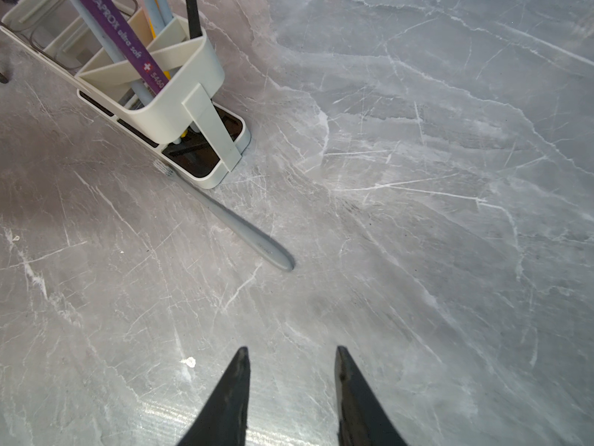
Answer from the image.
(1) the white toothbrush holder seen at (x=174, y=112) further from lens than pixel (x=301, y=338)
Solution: no
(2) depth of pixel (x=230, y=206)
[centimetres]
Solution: 26.0cm
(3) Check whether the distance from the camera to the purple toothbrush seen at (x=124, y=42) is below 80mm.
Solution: no
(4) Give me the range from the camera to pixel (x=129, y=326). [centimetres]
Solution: 23.7cm
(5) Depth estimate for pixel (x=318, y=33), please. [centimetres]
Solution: 31.3cm
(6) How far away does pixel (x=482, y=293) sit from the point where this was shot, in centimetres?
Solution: 21.5cm
